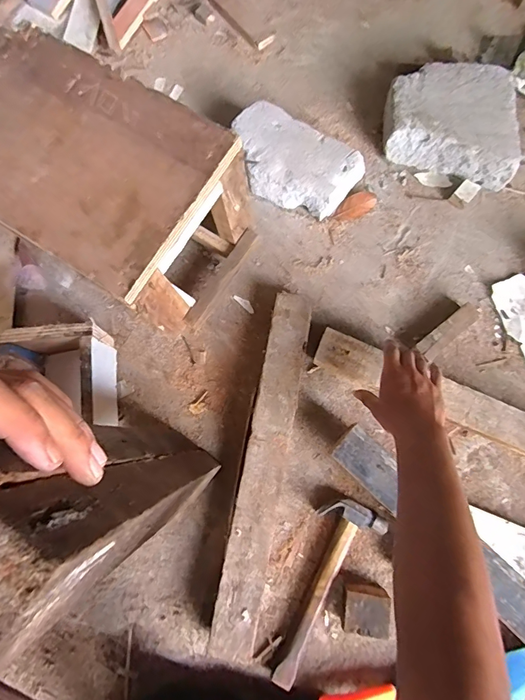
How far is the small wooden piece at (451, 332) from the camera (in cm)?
63.1
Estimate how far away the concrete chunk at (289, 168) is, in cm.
67.0
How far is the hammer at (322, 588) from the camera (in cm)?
56.4
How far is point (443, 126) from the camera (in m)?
0.645
